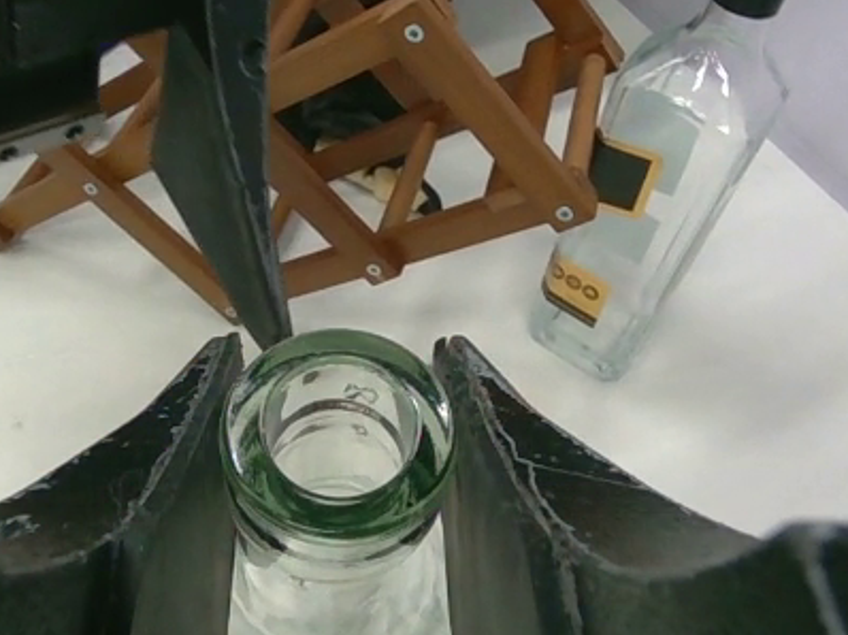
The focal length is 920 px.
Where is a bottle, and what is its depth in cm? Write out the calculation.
Pixel: (697, 92)
Edges: (619, 76), (752, 156)
Size in pixels = sqrt((752 - 619)**2 + (156 - 76)**2) = 155 px
True size ~ 6.7 cm
Distance from the camera = focal length * true size / size in pixels = 920 * 6.7 / 155 = 39.8 cm
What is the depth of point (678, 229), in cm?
43.5
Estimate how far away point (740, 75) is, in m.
0.39
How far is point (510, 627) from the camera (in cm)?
7.9
